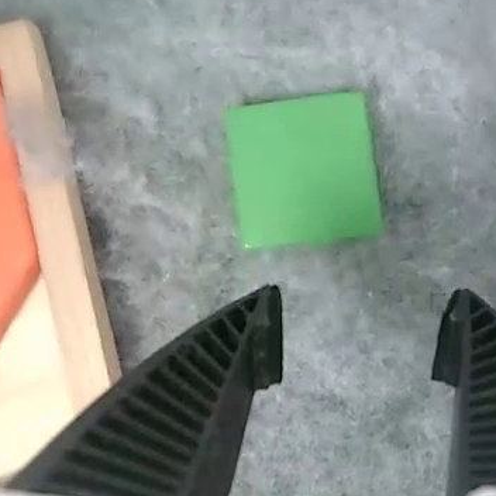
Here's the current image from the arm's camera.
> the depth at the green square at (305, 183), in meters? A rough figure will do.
roughly 0.16 m
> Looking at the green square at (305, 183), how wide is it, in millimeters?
roughly 35 mm
